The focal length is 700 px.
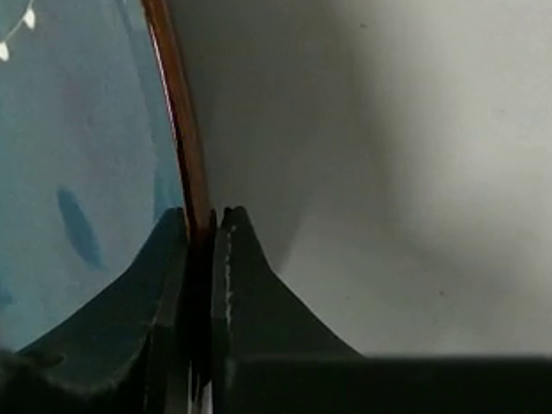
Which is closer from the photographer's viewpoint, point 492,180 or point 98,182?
point 492,180

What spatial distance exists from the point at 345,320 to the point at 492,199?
0.200 ft

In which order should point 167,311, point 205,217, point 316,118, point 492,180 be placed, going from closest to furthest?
point 167,311, point 205,217, point 492,180, point 316,118

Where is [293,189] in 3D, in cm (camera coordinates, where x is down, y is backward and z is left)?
(-0.5, -19.3, -0.5)

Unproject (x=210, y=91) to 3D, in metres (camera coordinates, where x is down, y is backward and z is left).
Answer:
(-0.033, -0.200, 0.019)

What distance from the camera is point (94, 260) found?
0.220m

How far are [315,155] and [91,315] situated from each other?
0.339 ft

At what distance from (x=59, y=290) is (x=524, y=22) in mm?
174

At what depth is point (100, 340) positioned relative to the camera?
0.081m

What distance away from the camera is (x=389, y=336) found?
18.9cm

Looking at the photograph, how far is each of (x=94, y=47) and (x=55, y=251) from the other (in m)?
0.081

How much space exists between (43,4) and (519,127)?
140 mm

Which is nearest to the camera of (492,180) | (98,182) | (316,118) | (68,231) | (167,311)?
(167,311)

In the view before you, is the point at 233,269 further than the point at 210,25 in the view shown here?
No

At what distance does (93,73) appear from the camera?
0.195 metres

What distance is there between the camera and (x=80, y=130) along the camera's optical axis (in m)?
0.208

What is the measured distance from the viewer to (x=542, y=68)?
0.448ft

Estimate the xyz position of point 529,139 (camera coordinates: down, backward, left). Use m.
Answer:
(-0.014, -0.144, -0.051)

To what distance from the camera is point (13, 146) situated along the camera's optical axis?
0.800ft

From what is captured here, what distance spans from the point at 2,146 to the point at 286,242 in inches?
4.60

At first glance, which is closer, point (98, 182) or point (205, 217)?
point (205, 217)

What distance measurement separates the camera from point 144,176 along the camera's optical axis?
184mm

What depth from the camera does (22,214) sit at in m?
0.250
